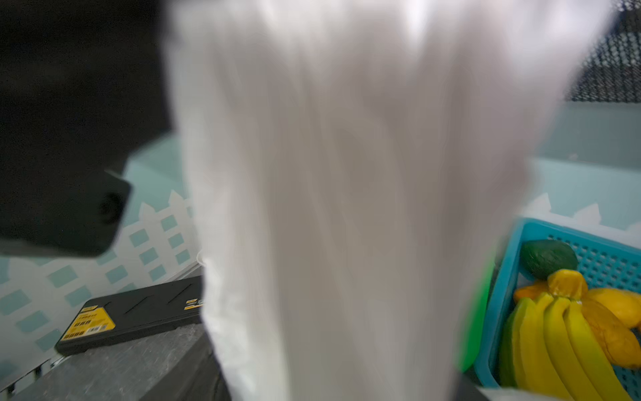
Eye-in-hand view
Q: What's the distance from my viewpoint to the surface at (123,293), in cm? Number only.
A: 44.1
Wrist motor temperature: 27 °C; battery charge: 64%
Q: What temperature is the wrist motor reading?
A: 27 °C
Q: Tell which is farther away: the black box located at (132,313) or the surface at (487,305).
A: black box located at (132,313)
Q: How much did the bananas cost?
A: The photo can't tell me what the bananas cost.
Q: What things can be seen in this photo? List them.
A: White blurry material, bananas and other produce, blue basket, flat black box
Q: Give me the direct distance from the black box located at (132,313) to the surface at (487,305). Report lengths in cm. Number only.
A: 56.8
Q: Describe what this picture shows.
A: A blurry white, cloth-like item fills the middle of the view, with a flat black box on a grey surface to the left and a blue basket of bananas and other produce to the right.
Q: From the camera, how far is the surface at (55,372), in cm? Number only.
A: 35.2
